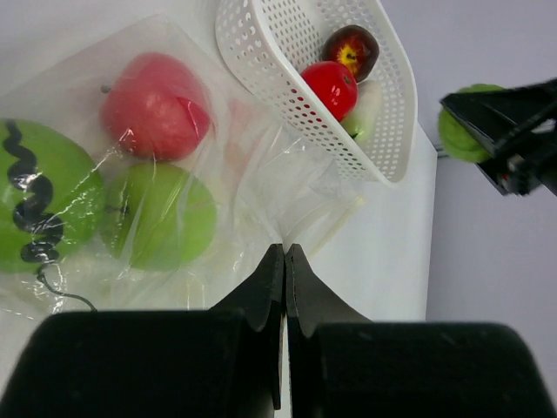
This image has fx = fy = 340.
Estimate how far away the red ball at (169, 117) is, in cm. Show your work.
Physical span ≈ 7.2 cm
Endpoints: (118, 80), (201, 140)
Span in the image = sqrt((201 - 118)^2 + (140 - 80)^2) = 102 px
Depth = focal length * physical span / span in the image = 340 * 7.2 / 102 = 24.0 cm
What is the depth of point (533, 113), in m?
0.28
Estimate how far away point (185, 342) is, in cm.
3.2
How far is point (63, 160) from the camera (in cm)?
19.5
